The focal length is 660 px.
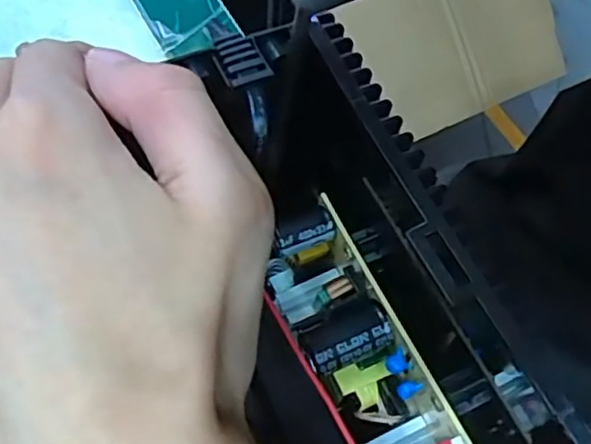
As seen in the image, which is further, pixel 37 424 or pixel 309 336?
pixel 309 336

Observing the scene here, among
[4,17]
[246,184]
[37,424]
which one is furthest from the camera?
[4,17]

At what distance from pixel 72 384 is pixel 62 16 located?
0.309m

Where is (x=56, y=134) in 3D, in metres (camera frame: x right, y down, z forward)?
(-0.046, -0.017, 0.126)

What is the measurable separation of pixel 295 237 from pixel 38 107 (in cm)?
10.8

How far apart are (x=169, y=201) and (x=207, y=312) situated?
23 mm

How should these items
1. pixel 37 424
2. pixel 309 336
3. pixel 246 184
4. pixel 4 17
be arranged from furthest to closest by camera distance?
1. pixel 4 17
2. pixel 309 336
3. pixel 246 184
4. pixel 37 424

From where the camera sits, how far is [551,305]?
0.345 meters

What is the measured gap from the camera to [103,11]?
38.0 centimetres

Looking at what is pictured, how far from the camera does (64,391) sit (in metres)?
0.118

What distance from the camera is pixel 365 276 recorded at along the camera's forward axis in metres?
0.218

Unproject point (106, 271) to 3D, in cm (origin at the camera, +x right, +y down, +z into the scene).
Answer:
(-3.5, 0.9, 12.2)

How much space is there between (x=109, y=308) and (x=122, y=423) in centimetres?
2.1

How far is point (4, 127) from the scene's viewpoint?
0.411 feet

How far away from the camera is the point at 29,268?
0.121 m

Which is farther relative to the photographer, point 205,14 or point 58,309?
point 205,14

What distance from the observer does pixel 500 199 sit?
401 mm

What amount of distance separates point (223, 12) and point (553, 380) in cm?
27.7

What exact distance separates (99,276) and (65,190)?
0.057 feet

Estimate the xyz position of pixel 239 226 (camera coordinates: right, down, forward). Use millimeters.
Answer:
(-11, 1, 134)

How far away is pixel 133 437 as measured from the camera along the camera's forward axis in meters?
0.115

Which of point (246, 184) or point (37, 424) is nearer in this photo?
point (37, 424)

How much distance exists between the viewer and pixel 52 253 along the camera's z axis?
121 millimetres
